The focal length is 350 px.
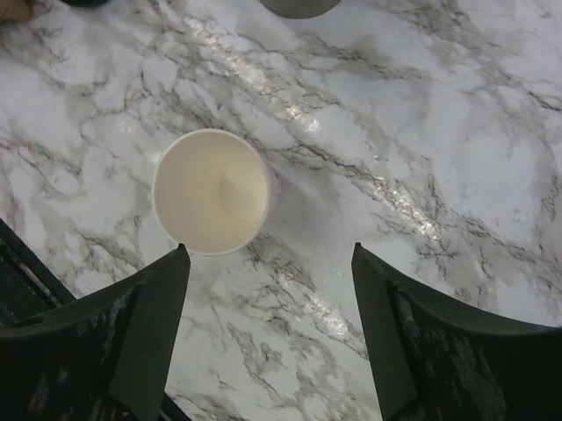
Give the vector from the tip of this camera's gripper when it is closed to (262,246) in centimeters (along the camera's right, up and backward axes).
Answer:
(-1.5, -1.5, -20.2)

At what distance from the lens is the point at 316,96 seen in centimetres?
32.9

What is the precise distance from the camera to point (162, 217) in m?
0.25

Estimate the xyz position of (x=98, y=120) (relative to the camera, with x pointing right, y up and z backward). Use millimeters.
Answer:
(-201, 100, -372)

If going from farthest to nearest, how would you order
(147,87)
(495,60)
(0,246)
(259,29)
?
(0,246) → (147,87) → (259,29) → (495,60)

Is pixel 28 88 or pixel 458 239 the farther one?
pixel 28 88

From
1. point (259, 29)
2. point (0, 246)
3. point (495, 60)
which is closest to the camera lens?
point (495, 60)

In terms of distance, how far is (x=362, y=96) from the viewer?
32.2cm

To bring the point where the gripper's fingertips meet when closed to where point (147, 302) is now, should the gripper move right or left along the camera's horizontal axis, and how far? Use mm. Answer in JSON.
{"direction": "left", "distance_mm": 36}

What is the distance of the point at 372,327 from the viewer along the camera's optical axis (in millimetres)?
119

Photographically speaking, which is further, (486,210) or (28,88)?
(28,88)

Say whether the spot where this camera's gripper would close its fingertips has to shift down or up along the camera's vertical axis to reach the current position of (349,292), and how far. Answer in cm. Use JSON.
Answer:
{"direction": "down", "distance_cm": 5.9}

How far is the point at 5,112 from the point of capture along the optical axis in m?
0.39

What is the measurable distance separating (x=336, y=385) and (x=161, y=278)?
294mm

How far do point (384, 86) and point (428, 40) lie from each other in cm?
5.4

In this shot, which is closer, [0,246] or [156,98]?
[156,98]

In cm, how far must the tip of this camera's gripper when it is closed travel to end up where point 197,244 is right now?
11.8

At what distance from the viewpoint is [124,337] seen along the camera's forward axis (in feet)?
0.30

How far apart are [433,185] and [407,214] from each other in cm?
3.5

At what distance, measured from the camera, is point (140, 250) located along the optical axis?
14.79 inches

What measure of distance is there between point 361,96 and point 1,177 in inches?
16.44

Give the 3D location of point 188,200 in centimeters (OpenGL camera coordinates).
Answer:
(-8.0, 1.0, -29.0)

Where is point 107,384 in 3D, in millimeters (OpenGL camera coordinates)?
(-42, -41, -82)

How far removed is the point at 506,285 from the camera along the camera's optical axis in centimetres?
31.2

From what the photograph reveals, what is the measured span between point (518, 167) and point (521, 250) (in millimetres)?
74

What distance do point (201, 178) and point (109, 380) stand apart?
0.26 metres

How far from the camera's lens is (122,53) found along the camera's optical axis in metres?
0.36
